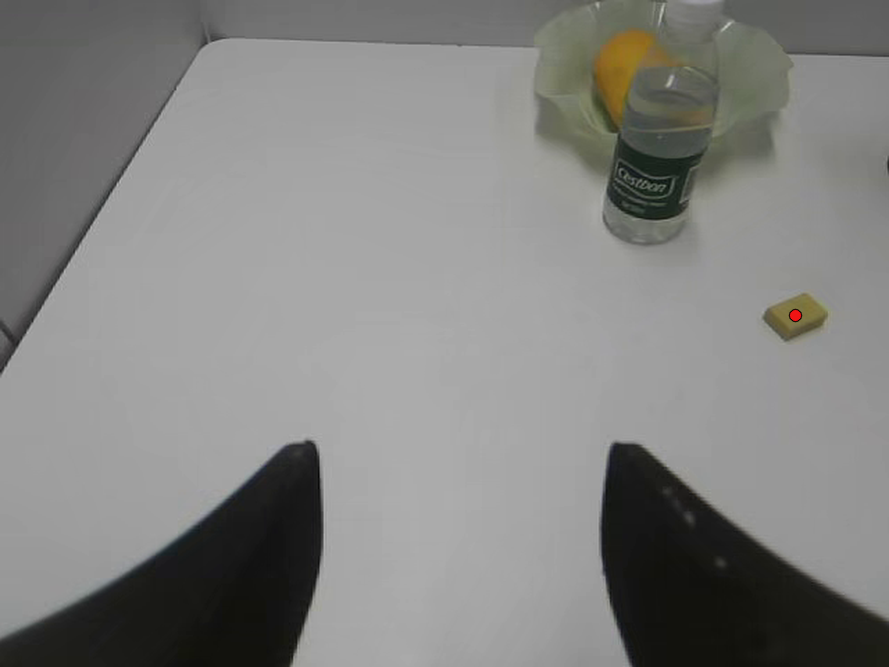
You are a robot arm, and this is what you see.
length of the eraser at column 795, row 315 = 4 centimetres
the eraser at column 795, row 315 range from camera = 43 centimetres
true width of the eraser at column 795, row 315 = 2 centimetres
